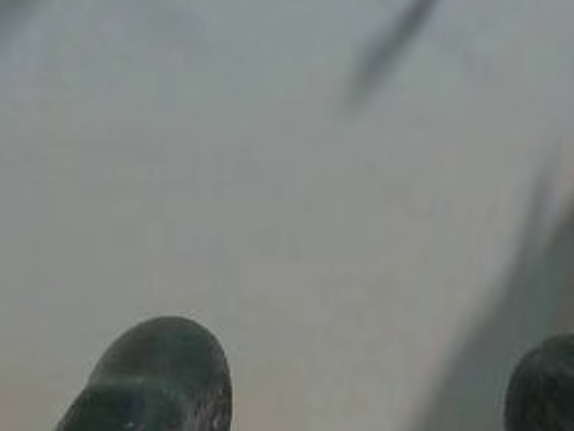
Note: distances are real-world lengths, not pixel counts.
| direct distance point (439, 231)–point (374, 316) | 23 millimetres |
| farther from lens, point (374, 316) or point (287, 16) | Point (374, 316) |
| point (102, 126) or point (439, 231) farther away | Point (439, 231) |
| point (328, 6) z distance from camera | 150 millimetres |
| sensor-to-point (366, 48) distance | 155 millimetres |
